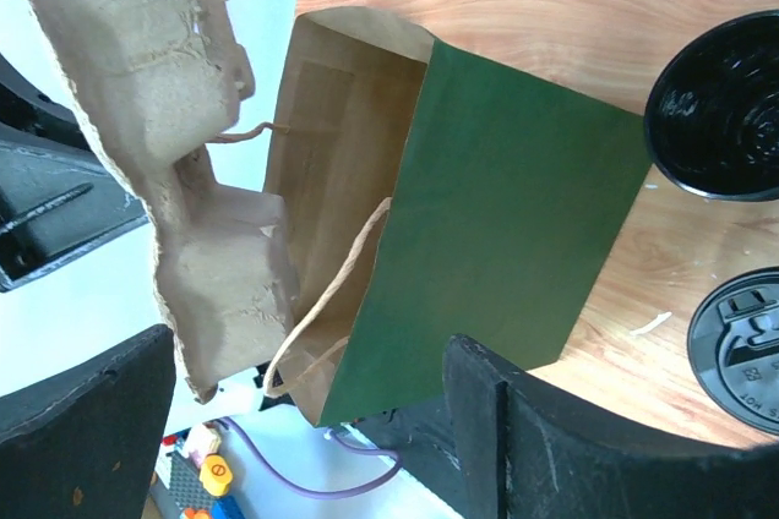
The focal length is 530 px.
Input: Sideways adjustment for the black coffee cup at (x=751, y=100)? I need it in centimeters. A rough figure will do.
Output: For the black coffee cup at (x=751, y=100): 26 centimeters right.
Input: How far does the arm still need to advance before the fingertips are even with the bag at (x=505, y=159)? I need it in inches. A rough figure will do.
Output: Close to 6 inches.
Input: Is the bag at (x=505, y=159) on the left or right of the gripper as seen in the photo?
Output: right
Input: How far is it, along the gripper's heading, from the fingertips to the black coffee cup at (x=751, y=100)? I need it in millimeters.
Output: 201 millimeters forward.
